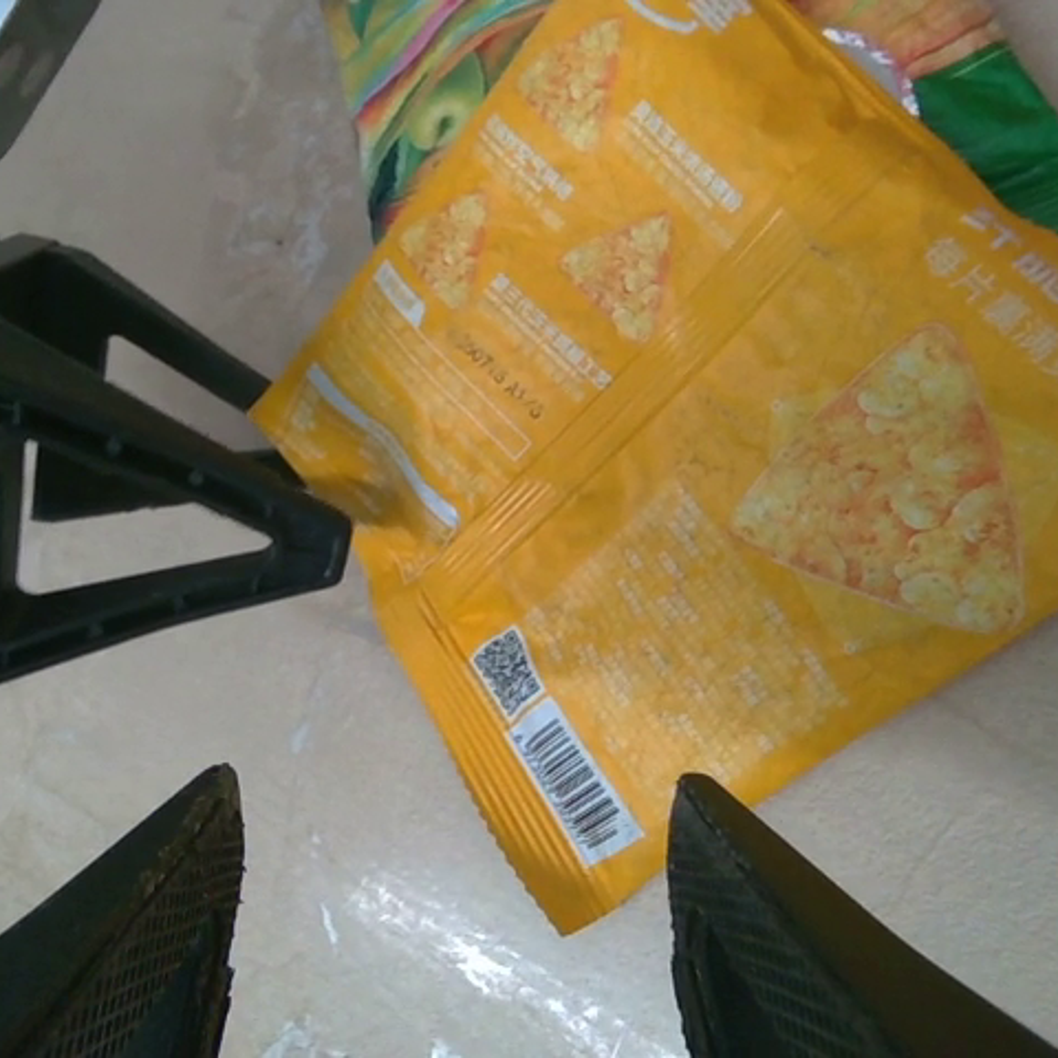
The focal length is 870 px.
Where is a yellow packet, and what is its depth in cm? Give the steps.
Position in the image: (717, 428)
Edges: (506, 78), (917, 697)
Span in pixels = √((917 − 506)² + (697 − 78)²) = 743 px
True span ≈ 12.5 cm
Distance from the camera = focal length × true span / span in pixels = 870 × 12.5 / 743 = 14.6 cm
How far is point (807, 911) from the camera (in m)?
0.07
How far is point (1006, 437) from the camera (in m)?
0.13
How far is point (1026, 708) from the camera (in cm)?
13.9
